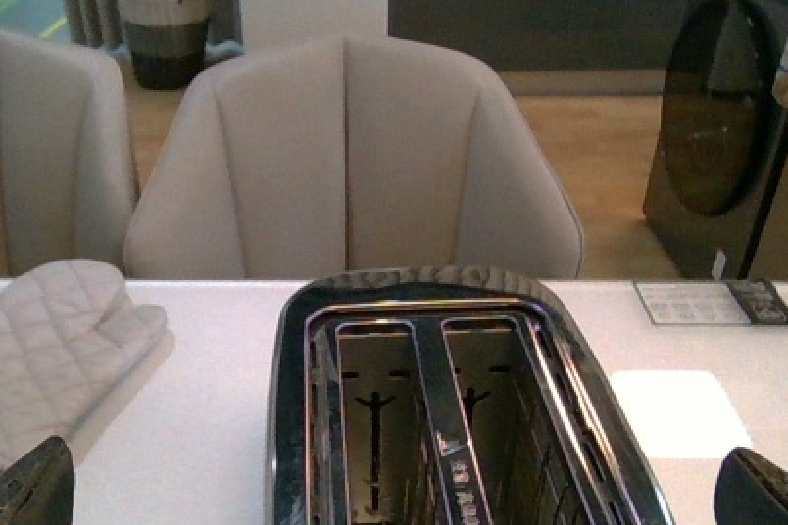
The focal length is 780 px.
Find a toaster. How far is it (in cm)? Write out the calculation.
Position in the image: (477, 484)
Opposite edges: (268, 519), (656, 480)
Span in pixels = √((656 - 268)² + (519 - 480)²) = 390 px
Actual span ≈ 15.3 cm
Depth = focal length · actual span / span in pixels = 780 · 15.3 / 390 = 30.6 cm
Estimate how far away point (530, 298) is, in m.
0.41
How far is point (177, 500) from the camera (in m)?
0.55
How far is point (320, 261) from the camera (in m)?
0.93
